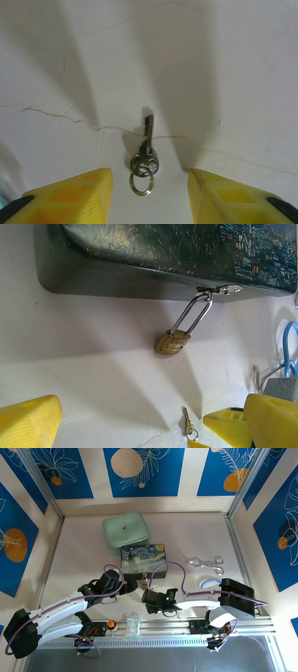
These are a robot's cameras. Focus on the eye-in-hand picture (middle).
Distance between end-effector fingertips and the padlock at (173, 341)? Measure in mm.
92 mm.
